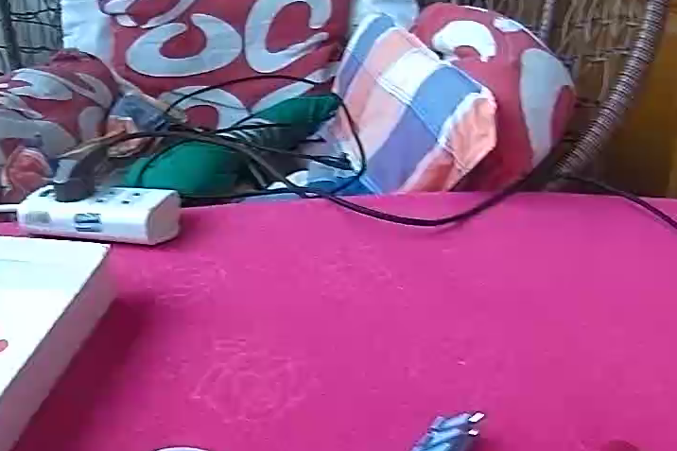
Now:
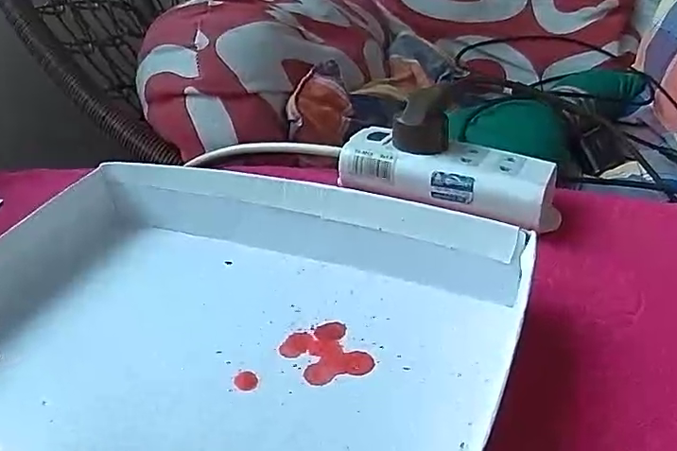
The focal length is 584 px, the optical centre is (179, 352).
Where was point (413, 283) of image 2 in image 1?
[49, 292]
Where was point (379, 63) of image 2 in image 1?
[94, 126]
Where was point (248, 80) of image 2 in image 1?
out of view
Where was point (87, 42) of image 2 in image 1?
out of view
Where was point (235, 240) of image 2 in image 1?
out of view
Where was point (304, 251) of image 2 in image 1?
out of view
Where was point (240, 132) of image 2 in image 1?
out of view
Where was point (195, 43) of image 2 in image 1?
out of view
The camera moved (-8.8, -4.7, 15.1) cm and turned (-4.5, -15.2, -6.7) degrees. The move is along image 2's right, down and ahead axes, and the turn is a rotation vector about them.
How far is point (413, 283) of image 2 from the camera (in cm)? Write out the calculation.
Match in image 1: (49, 292)
Lens distortion: too large to triangulate
Depth ≈ 26.1 cm
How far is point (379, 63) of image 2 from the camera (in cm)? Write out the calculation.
Match in image 1: (94, 126)
Lens distortion: too large to triangulate
Depth ≈ 49.4 cm
